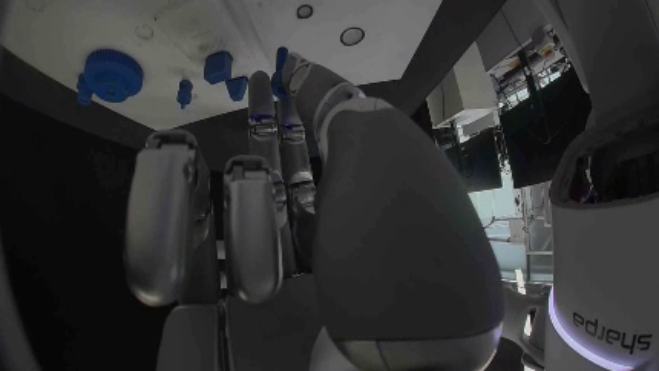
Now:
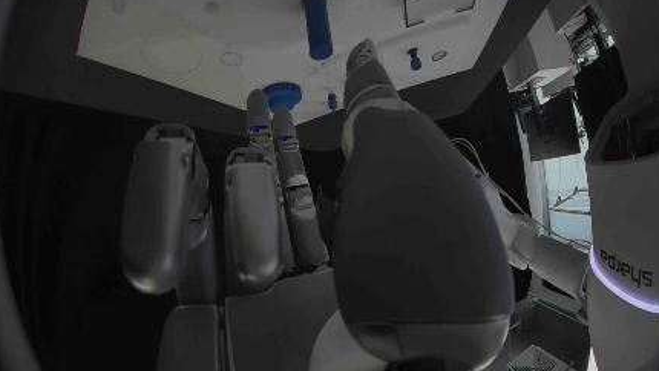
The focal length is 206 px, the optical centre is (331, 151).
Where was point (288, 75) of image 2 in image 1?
[113, 37]
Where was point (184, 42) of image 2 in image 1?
out of view
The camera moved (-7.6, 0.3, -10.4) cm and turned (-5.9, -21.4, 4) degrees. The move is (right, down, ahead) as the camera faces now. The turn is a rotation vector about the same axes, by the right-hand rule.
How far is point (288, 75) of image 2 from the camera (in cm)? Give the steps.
Match in image 1: (113, 37)
Lens distortion: too large to triangulate
Estimated depth ≈ 25.0 cm
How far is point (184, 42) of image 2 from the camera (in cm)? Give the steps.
Match in image 1: out of view, so can't triangulate
Estimated depth ≈ 15.0 cm
